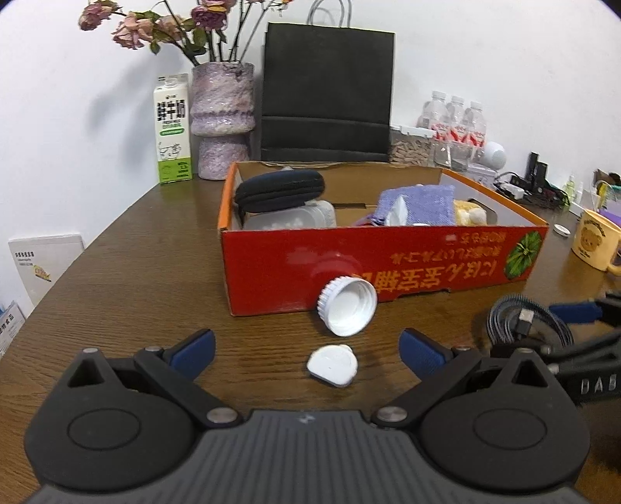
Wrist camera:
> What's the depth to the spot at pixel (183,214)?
About 388 mm.
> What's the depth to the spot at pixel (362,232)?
About 186 mm.
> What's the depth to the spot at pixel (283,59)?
About 444 mm.
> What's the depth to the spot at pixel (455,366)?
About 80 mm.
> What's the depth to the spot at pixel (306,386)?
About 160 mm.
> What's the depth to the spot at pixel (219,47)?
About 400 mm.
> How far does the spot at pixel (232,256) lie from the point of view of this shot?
I'd say 179 mm.
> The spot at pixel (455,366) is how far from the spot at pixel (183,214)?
They're about 395 mm apart.
